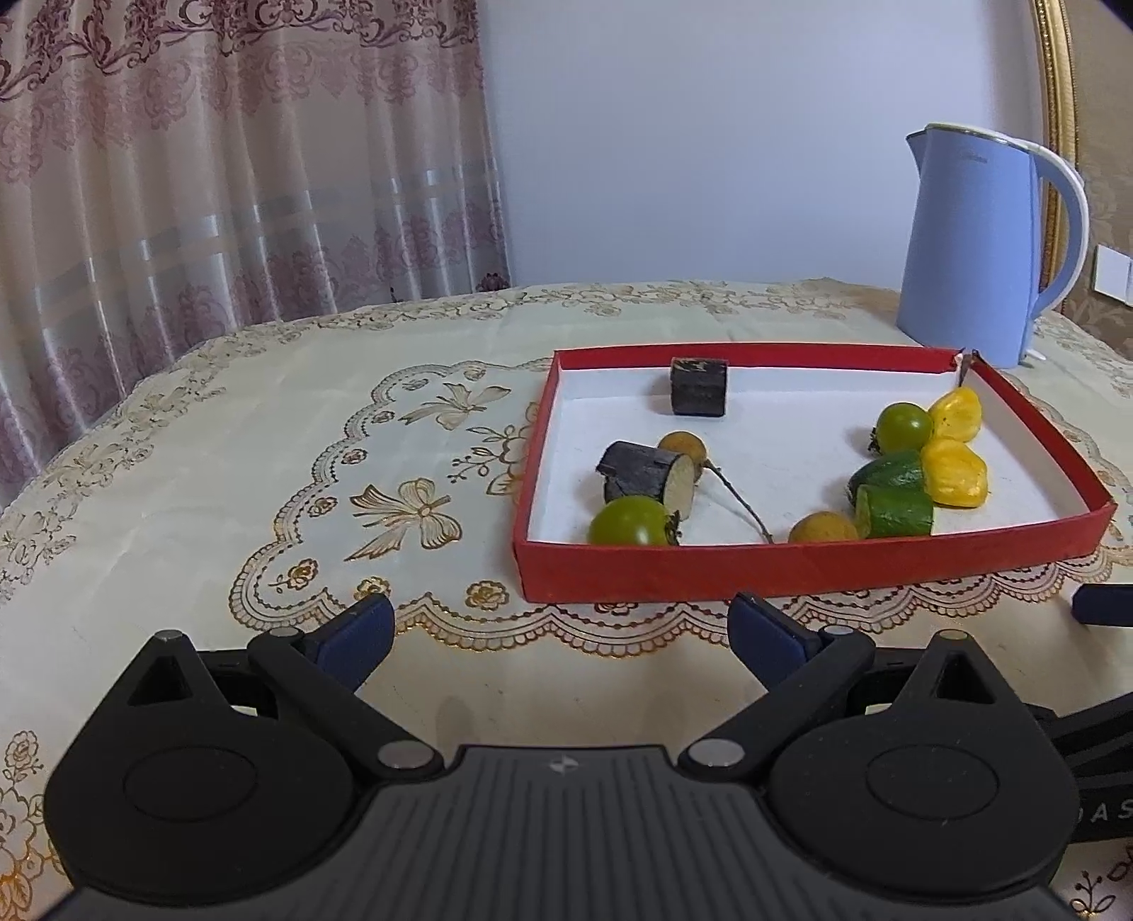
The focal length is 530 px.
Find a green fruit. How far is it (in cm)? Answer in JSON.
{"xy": [631, 519], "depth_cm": 19.9}
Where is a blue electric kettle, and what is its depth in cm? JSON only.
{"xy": [969, 289], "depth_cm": 36.2}
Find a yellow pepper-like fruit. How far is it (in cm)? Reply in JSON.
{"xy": [954, 468], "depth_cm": 22.3}
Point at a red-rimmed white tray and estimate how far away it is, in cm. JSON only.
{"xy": [804, 404], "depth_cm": 31.9}
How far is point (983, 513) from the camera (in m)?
0.219
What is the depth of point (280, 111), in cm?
67.4
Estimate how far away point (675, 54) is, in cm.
85.6
